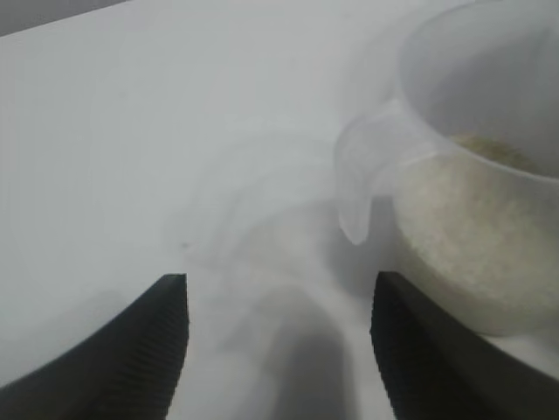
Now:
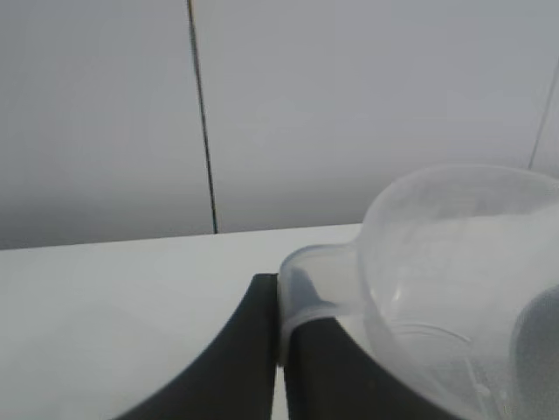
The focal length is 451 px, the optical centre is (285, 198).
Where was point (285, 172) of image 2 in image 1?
out of view
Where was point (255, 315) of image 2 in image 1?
on the gripper
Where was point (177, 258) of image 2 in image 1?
[88, 32]
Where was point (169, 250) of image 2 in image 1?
[73, 27]
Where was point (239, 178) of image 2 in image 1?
out of view
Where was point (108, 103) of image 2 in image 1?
out of view
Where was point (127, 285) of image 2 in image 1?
[26, 75]
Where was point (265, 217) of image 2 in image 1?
out of view
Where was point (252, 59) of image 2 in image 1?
out of view
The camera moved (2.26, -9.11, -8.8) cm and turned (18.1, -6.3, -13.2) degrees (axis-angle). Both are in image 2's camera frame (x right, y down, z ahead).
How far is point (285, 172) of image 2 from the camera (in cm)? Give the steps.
Same point in image 1: out of view, so can't triangulate
Estimated depth ≈ 53.2 cm
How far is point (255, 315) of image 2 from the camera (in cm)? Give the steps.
Same point in image 1: it moves with the camera, so can't triangulate
Estimated depth ≈ 9.5 cm
